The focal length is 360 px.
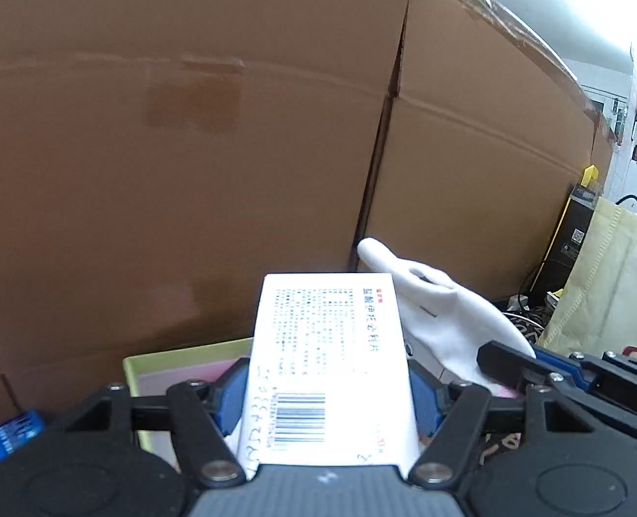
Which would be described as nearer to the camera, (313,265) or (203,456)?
(203,456)

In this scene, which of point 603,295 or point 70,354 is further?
point 603,295

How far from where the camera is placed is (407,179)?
1.167 ft

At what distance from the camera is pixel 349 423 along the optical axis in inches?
4.41

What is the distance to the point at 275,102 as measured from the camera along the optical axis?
0.811 feet

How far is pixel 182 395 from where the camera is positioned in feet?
0.292

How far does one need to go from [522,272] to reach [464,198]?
0.326m

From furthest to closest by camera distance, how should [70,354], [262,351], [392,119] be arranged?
[392,119], [70,354], [262,351]

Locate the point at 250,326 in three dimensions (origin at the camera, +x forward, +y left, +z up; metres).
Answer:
(0.324, 0.062, -0.062)

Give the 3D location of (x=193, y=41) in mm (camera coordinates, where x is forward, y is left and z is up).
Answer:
(194, 80, 140)

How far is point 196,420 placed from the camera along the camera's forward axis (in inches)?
3.00

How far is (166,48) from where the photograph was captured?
0.186m

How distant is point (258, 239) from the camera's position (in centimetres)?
29.1

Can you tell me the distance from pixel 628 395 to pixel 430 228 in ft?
1.000

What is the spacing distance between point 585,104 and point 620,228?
1.375 feet

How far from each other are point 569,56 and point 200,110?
3.231 meters

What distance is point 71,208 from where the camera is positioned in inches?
7.60

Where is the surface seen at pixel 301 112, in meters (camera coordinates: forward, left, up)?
(0.263, 0.014, 0.112)

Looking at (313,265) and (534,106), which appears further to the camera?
(534,106)

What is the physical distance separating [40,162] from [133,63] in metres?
0.083

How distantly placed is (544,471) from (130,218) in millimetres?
251

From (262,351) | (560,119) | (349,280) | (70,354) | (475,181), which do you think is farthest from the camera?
(560,119)

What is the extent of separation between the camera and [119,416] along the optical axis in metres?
0.074
